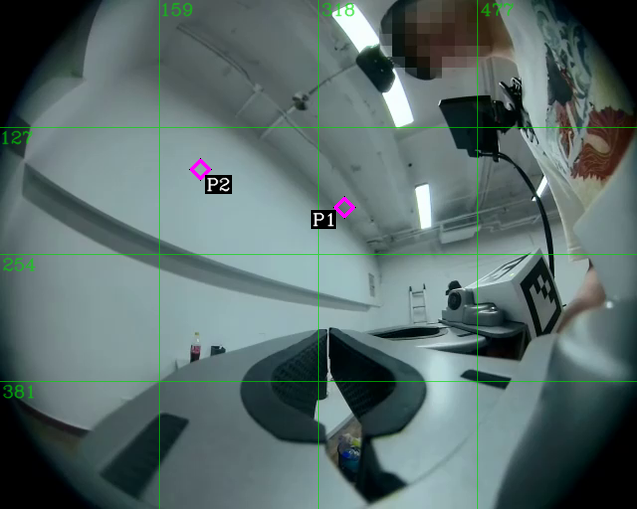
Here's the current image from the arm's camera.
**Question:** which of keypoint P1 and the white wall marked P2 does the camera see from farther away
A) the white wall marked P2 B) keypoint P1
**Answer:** B) keypoint P1

